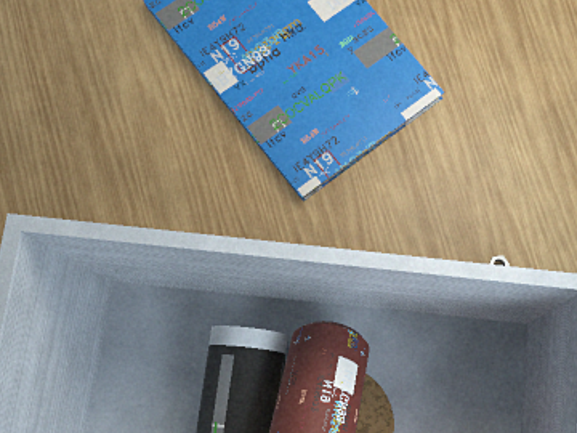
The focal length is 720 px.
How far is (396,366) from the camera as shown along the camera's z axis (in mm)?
599

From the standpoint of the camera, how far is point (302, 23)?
68.5 cm

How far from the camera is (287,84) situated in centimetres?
67.0

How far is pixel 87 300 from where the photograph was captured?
595 millimetres

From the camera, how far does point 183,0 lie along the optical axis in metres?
0.702
